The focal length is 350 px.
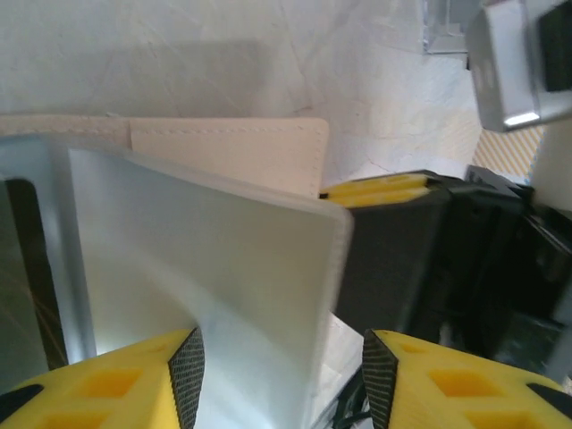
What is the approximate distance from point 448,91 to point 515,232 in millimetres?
247

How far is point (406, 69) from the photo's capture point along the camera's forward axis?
22.3cm

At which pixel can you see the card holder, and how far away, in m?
(228, 152), 0.121 m

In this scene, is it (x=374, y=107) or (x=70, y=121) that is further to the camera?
(x=374, y=107)

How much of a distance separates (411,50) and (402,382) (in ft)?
0.701

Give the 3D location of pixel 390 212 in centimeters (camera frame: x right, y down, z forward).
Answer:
(3.5, -0.1, 11.2)

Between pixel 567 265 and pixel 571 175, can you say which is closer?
pixel 567 265

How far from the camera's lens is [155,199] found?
90mm

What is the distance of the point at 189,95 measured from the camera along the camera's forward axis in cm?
10.3

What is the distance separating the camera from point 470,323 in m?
0.118

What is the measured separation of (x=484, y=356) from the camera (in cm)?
10.5

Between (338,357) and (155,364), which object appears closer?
(155,364)

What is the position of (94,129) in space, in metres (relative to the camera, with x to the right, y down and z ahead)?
(-0.045, -0.021, 0.084)

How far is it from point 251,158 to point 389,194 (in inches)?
2.12

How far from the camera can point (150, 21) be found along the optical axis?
0.087m

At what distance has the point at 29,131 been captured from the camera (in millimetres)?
74

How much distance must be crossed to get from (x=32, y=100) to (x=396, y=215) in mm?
100

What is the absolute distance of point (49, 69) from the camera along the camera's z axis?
73 mm
